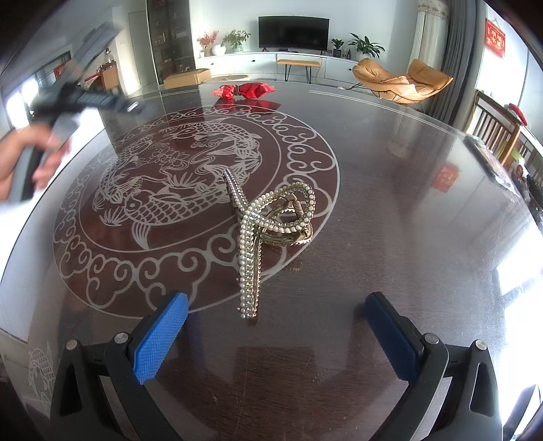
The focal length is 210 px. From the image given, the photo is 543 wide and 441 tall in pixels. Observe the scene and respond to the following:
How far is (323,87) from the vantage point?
15.00 inches

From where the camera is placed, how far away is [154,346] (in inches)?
2.69

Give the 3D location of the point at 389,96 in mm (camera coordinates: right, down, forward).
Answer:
(941, -1120, 1250)

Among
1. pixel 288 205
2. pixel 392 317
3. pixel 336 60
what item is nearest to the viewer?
pixel 392 317

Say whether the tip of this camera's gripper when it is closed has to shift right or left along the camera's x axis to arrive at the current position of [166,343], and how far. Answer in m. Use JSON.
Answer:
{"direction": "left", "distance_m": 0.053}

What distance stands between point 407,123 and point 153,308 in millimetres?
450

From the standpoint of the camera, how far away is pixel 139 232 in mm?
147

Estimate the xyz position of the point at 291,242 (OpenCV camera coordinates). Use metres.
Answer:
(0.011, 0.006, 0.133)

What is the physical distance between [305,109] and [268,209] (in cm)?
23.9

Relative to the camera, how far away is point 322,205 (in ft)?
0.532

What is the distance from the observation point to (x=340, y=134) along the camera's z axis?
23.5 centimetres

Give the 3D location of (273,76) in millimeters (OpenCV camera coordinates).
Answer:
(-13, -2050, 2183)

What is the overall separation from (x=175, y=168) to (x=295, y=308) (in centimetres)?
17.8

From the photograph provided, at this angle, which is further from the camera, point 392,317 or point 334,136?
point 334,136

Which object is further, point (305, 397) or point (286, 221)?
point (286, 221)

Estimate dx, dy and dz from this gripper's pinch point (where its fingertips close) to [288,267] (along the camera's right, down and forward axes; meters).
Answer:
(0.008, -0.014, 0.002)

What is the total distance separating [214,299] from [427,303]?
0.143 m

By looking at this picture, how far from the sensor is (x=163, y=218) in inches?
6.10

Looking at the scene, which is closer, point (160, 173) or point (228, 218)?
point (228, 218)

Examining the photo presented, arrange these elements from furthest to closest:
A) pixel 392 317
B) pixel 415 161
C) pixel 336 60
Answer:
pixel 336 60, pixel 415 161, pixel 392 317

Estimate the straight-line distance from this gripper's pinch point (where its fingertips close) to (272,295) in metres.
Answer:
0.009

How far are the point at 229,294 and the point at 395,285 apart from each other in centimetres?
10.9

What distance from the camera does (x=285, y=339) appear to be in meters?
0.104

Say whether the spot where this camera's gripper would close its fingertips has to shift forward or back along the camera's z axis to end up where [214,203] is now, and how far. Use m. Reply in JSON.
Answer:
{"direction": "forward", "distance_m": 0.034}

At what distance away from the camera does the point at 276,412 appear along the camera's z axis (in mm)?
79

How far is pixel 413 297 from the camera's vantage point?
115 millimetres

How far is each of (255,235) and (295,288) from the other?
0.040 meters
